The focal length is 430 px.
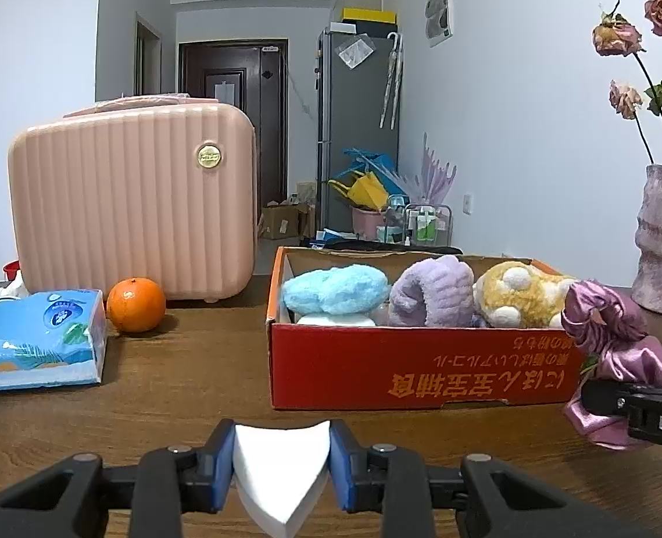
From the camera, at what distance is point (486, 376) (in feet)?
1.024

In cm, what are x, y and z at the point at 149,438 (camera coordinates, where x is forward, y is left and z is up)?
(26.4, 12.4, -11.5)

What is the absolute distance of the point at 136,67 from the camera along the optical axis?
3164 millimetres

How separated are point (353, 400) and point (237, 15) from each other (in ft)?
15.949

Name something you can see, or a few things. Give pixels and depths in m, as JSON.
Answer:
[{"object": "red cardboard box", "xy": [414, 365], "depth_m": 0.304}, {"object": "white sponge", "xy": [281, 473], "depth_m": 0.117}, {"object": "tissue pack", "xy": [31, 342], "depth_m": 0.289}, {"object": "yellow plush toy", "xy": [519, 292], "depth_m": 0.339}, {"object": "pink suitcase", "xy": [135, 214], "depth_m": 0.453}]

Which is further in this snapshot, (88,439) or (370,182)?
(370,182)

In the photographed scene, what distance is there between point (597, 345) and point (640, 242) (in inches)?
22.31

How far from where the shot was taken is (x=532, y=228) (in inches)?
55.84

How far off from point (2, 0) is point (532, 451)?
3484 millimetres

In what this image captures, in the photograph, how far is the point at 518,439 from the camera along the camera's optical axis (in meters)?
0.284

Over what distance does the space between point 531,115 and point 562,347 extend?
1338 mm

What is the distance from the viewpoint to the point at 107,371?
34.3 centimetres

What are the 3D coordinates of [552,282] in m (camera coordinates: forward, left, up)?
(0.339, -0.190, -0.006)

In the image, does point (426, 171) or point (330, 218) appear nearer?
point (426, 171)

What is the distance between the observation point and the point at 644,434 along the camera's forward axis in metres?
0.165

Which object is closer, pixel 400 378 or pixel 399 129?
pixel 400 378

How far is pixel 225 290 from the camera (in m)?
0.497

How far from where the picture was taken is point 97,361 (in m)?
0.323
